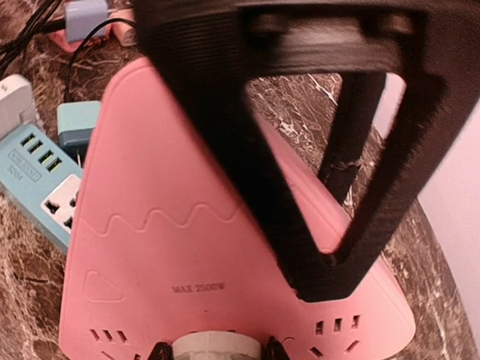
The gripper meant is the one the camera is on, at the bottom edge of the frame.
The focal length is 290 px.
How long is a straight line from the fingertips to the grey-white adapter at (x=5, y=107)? 19.9 cm away.
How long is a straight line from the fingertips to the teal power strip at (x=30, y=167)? 17.2 cm away.
